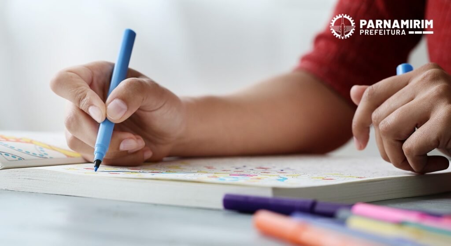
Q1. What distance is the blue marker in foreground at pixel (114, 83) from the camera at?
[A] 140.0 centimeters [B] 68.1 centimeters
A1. [B]

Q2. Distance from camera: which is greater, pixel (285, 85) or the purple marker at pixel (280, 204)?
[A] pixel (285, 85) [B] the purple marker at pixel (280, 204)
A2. [A]

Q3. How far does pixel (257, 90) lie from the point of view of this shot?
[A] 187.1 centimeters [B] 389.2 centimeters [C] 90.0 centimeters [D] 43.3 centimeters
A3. [C]

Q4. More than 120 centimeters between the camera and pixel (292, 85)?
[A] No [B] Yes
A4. [A]

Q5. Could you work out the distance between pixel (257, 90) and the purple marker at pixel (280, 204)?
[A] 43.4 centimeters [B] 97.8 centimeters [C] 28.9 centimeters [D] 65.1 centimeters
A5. [A]

